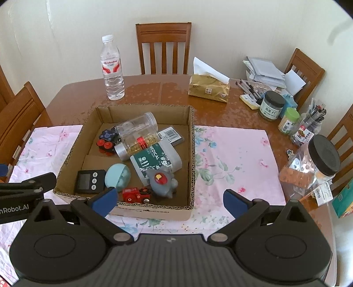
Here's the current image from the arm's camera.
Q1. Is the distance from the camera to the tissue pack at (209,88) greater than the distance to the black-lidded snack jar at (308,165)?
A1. Yes

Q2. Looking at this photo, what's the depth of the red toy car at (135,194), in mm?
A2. Estimated at 266 millimetres.

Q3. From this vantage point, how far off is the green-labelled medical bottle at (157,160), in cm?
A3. The green-labelled medical bottle at (157,160) sits about 29.8 centimetres away.

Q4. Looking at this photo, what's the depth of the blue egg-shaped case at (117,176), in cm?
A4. Approximately 30.5 centimetres.

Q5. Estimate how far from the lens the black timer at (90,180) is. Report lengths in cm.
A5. Depth: 31.2 centimetres.

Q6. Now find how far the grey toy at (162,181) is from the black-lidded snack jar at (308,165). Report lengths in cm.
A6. Just about 32.2 centimetres.

